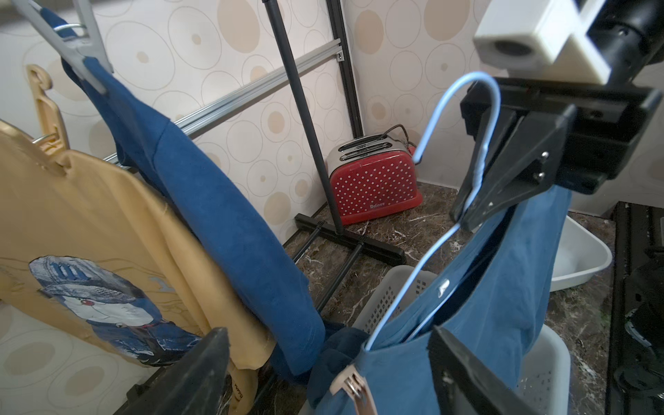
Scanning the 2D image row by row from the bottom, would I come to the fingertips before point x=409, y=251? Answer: yes
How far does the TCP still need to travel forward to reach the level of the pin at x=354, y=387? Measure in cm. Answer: 3.4 centimetres
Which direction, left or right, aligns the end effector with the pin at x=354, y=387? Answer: right
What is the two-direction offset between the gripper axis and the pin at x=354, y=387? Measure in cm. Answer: right by 1.9 centimetres, down by 10.1 centimetres
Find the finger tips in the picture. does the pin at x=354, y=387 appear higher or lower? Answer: lower
